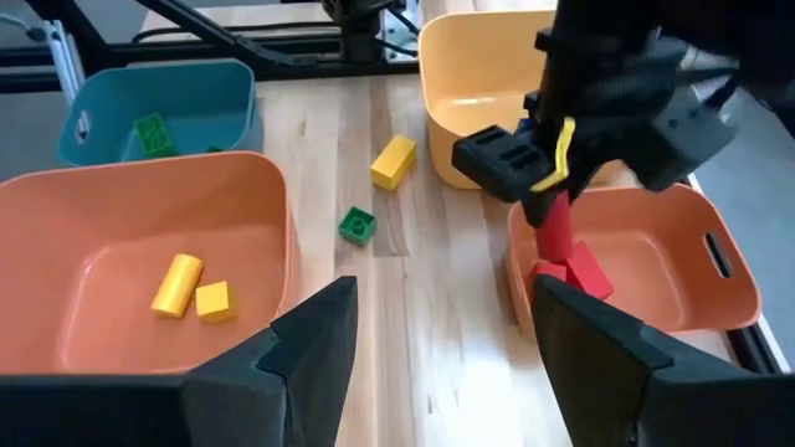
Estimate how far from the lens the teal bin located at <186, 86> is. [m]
0.504 m
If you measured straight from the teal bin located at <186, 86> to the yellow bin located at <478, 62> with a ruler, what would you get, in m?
0.372 m
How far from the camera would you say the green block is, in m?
0.449 m
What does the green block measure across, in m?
0.038 m
